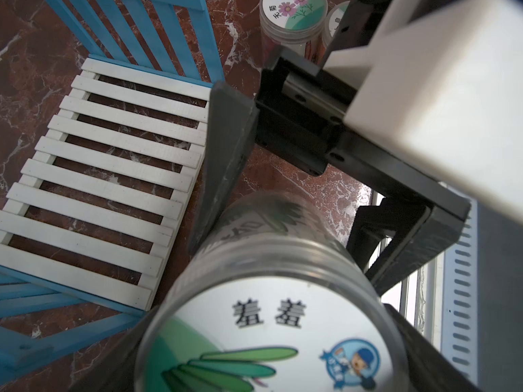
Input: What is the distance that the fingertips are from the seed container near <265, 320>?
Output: Around 3.7 cm.
